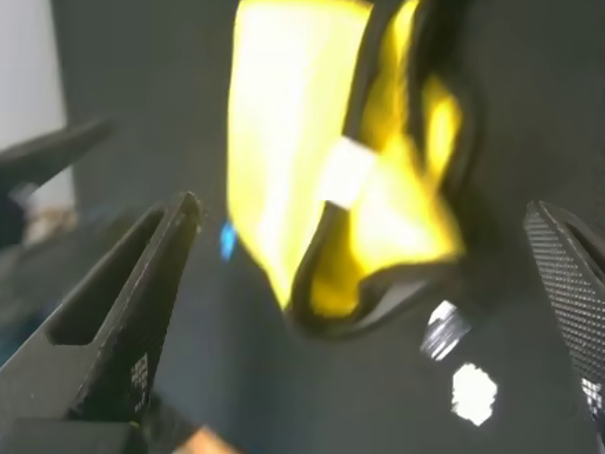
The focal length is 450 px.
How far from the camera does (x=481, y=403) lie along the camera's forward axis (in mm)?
238

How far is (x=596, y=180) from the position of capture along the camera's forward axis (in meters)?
0.182

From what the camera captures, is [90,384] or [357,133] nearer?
[90,384]

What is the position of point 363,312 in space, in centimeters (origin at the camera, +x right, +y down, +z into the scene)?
(3.3, 4.6, 23.9)

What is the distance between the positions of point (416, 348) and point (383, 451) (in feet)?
0.280

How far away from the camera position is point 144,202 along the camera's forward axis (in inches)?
18.82

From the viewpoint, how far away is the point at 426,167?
0.748 feet

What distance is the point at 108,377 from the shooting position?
0.076m

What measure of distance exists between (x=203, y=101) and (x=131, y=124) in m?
0.134

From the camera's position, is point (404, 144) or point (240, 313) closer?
point (404, 144)

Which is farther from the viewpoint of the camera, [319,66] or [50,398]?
[319,66]

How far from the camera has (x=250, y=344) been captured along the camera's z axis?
1.258 feet

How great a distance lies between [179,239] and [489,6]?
7.13 inches

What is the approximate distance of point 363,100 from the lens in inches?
8.63

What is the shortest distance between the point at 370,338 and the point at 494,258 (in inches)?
4.05

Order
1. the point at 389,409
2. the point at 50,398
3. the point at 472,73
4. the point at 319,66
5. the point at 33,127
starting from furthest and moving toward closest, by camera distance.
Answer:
the point at 33,127
the point at 389,409
the point at 319,66
the point at 472,73
the point at 50,398

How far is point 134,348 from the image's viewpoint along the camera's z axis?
0.087m

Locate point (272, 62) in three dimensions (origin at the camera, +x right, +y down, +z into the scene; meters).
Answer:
(-0.017, -0.096, 0.265)

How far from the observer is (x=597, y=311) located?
0.086 m

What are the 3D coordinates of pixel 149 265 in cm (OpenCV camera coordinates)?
(-3.3, 0.8, 9.7)

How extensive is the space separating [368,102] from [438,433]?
19.5 centimetres

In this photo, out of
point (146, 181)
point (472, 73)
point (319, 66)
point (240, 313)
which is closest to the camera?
point (472, 73)

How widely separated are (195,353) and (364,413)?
0.215 m
